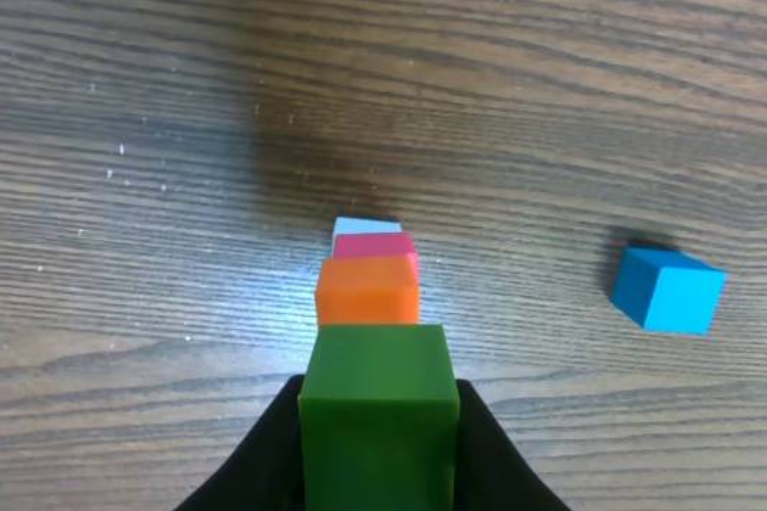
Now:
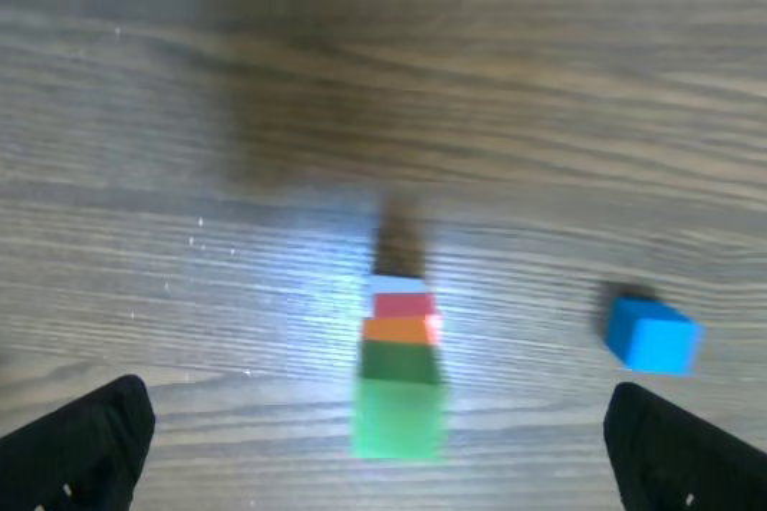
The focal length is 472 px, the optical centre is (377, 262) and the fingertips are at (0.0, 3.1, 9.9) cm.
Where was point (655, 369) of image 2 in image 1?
[674, 331]
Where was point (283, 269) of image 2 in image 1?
[227, 209]
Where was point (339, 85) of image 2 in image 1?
out of view
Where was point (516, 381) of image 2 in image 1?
[510, 345]
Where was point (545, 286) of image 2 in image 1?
[543, 232]
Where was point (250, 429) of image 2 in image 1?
[192, 407]
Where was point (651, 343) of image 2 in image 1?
[674, 295]
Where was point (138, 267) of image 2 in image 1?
[42, 207]
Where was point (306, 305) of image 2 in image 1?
[257, 254]
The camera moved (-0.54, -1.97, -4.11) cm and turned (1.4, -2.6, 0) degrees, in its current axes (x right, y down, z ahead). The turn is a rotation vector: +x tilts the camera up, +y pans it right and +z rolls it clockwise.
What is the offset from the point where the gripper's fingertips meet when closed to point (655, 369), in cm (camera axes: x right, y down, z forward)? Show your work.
Match in image 1: (674, 331)
Lens distortion: small
With the camera's turn undone = (674, 331) rotated by (-1.4, 2.6, 0) degrees = (706, 345)
Parallax in x = 706 − 655 = 51 px
Pixels from centre = 706 − 377 = 329 px
Depth = (focal length × move right − pixels from centre × move ahead) / parallax = (472 × (-0.54) − 329 × (-4.11)) / 51 = (-254.88 − (-1352.19)) / 51 = 1097.31 / 51 = 21.5 cm
Right of the camera ≈ 12.8 cm
Down from the camera ≈ 5.0 cm
From the fingertips = (right, down, depth) − fingertips = (12.8, 5.0, 21.5) − (0.0, 3.1, 9.9) = (12.8, 1.9, 11.6) cm
Between the fingers? no
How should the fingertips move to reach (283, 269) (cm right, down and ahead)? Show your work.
Match in image 1: (227, 209)
Lens distortion: small
With the camera's turn undone = (227, 209) rotated by (-1.4, 2.6, 0) degrees = (251, 221)
Parallax in y = 221 − 269 = -48 px
Pixels from centre = 221 − 262 = -41 px
Depth = (focal length × move down − pixels from centre × move ahead) / parallax = (472 × (-1.97) − (-41) × (-4.11)) / (-48) = (-929.84 − 168.51) / (-48) = -1098.35 / (-48) = 22.9 cm
Right of the camera = (x − centre x) × depth / focal length = (283 − 377) × 22.9 / 472 = -4.6 cm
Down from the camera = (y − centre y) × depth / focal length = (269 − 262) × 22.9 / 472 = 0.3 cm
From the fingertips = (right, down, depth) − fingertips = (-4.6, 0.3, 22.9) − (0.0, 3.1, 9.9) = (-4.6, -2.8, 13.0) cm
Between the fingers? no
